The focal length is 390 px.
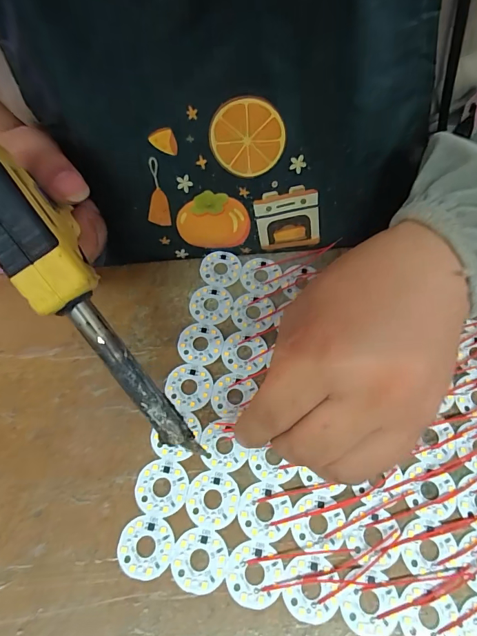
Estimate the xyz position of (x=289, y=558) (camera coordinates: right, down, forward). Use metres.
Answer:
(0.028, 0.132, 0.214)

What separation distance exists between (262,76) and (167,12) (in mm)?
54

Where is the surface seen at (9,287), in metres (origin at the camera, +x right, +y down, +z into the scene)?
(-0.170, -0.022, 0.289)

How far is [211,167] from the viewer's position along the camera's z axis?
24.8cm

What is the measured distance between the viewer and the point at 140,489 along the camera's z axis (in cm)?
22.9

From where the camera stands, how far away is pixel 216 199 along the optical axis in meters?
0.260

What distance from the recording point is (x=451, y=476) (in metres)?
0.232

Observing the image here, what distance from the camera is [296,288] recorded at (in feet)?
0.933

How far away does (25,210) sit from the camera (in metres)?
0.167

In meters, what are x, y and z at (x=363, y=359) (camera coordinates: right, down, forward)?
(0.047, 0.016, 0.148)

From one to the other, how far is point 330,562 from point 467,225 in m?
0.187

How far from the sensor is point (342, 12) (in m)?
0.179

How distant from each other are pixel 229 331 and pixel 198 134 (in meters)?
0.126

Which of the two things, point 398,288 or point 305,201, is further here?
point 305,201

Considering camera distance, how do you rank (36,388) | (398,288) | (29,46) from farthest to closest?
1. (36,388)
2. (29,46)
3. (398,288)

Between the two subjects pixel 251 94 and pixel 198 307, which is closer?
pixel 251 94

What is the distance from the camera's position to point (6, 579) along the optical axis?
0.212 m

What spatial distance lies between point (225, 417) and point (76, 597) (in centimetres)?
12.2

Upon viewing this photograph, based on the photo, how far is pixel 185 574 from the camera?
211 millimetres

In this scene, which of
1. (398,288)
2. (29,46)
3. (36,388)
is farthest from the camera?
(36,388)

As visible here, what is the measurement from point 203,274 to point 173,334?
0.051m

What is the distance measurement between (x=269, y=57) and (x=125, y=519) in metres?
0.261

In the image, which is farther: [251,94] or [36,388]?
[36,388]
